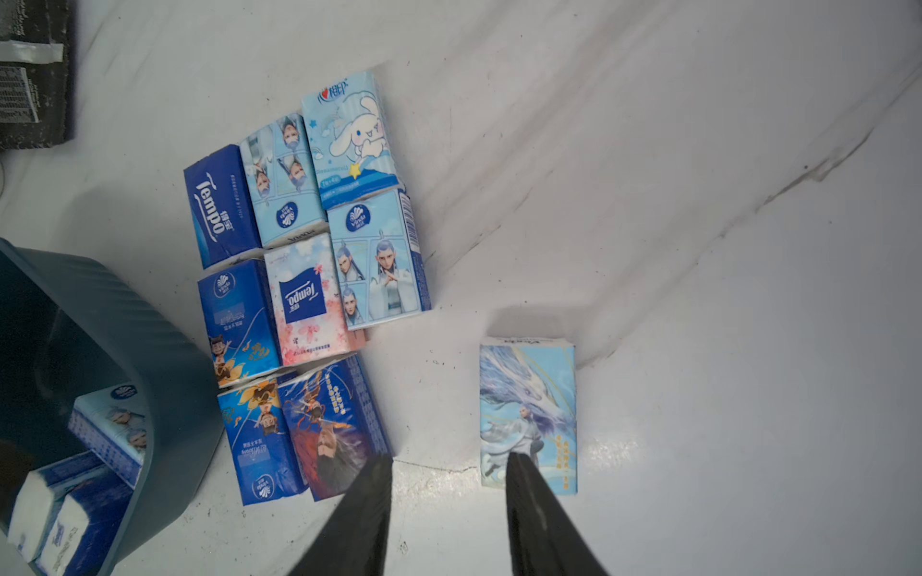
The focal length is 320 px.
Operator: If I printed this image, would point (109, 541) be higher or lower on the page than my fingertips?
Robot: Lower.
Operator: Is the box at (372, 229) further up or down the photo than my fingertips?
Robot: Up.
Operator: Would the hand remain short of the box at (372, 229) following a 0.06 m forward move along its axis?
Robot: Yes.
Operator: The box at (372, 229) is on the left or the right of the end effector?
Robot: left
